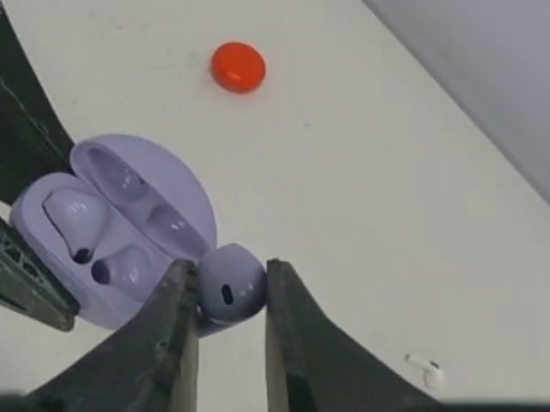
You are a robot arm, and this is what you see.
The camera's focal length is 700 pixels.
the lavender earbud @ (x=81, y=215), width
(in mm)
13 millimeters.
